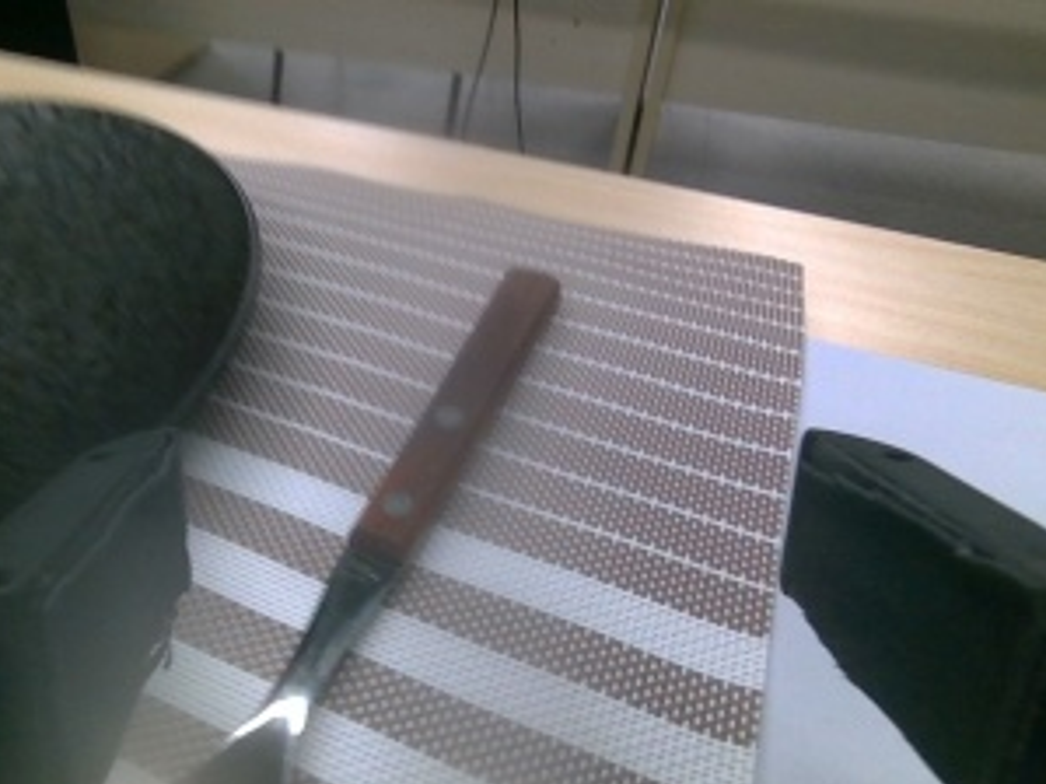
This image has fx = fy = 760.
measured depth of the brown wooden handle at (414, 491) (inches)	6
